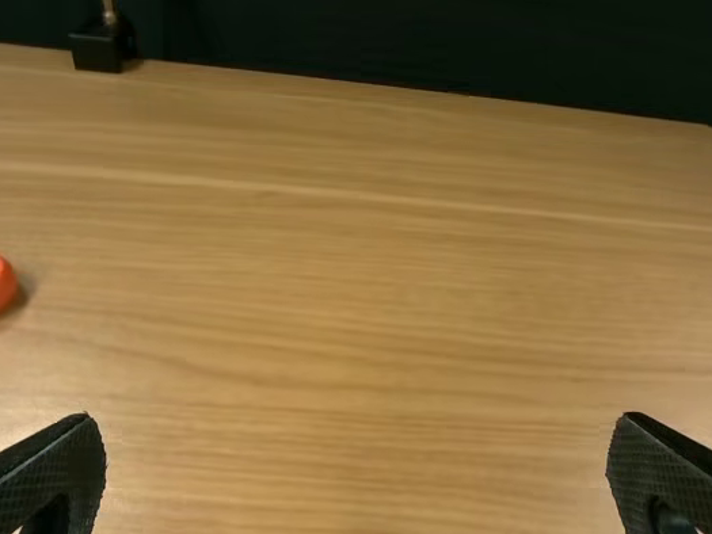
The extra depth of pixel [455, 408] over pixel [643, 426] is 18.3 cm.
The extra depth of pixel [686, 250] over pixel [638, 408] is 12.4 cm.
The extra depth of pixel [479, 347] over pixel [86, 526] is 21.1 cm.
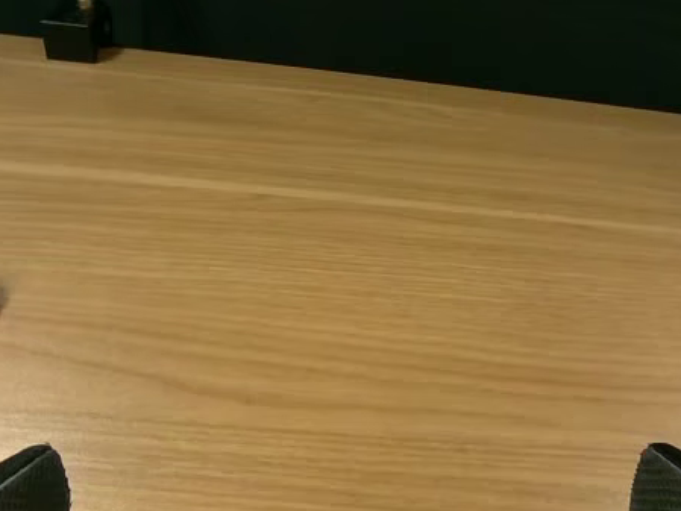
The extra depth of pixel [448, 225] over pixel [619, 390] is 10.1 cm.
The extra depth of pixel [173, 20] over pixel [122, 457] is 42.6 cm.
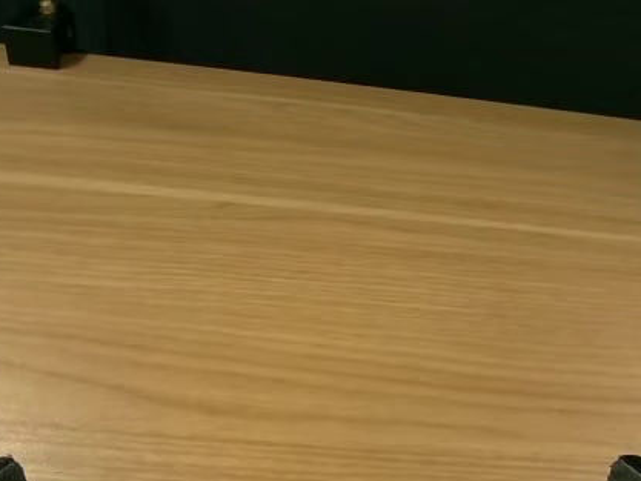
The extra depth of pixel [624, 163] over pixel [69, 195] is 15.2 cm.
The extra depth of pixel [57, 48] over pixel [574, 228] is 10.6 cm.
